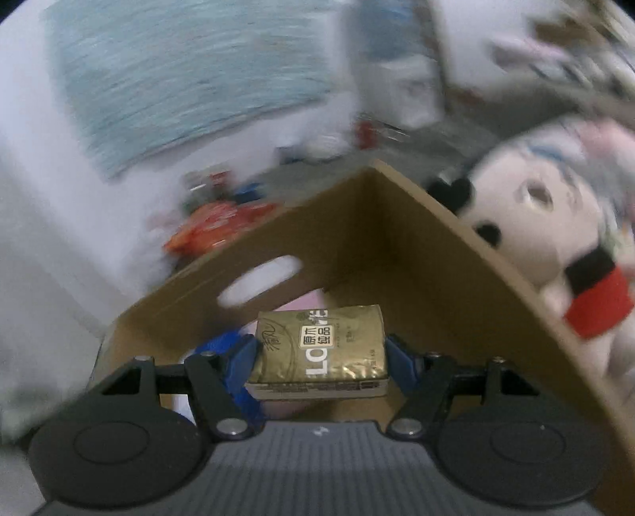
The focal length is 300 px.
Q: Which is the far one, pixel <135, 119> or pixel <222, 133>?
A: Pixel <222, 133>
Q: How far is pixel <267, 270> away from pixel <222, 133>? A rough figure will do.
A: 134cm
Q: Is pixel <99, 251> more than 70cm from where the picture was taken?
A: Yep
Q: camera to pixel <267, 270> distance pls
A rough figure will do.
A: 27cm
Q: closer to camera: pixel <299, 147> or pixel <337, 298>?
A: Pixel <337, 298>
